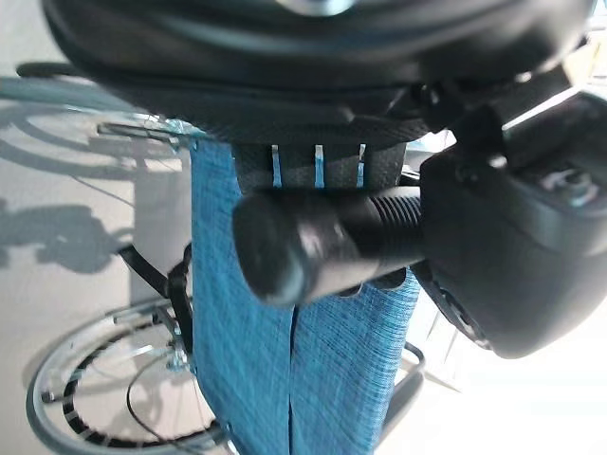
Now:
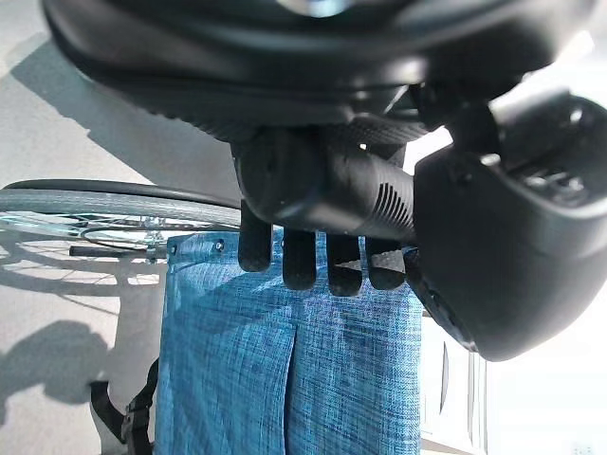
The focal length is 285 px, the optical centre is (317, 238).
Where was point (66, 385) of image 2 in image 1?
[110, 245]
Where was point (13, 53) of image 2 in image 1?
out of view
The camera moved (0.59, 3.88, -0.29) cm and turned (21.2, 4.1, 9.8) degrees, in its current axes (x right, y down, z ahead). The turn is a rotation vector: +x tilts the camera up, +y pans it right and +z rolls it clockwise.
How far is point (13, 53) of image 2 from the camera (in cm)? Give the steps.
Match in image 1: out of view, so can't triangulate
Estimated depth ~ 54.5 cm
